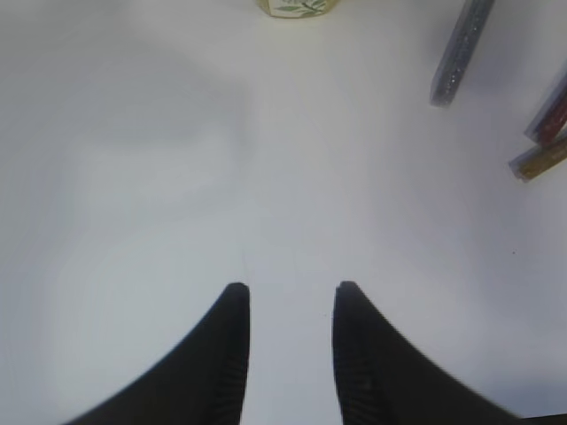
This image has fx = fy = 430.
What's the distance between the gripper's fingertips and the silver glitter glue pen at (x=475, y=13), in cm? roughly 29.5 centimeters
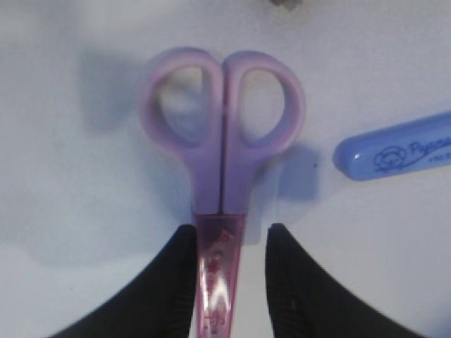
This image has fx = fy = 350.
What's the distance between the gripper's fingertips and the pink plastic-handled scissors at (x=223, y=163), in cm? roughly 3.3 centimeters
